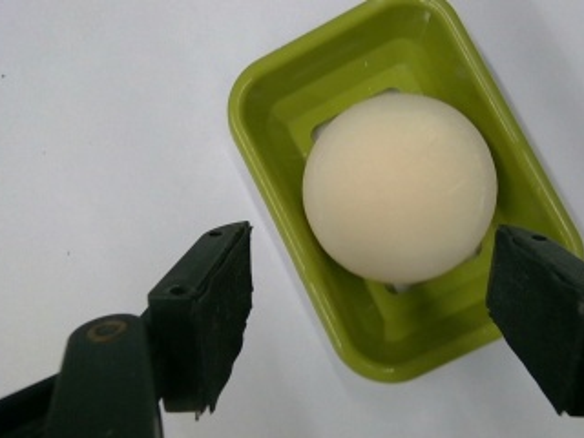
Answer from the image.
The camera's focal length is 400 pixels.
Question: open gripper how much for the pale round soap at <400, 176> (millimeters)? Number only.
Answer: 63

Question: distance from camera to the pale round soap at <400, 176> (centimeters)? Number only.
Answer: 12.8

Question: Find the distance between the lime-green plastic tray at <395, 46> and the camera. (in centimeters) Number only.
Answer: 16.2

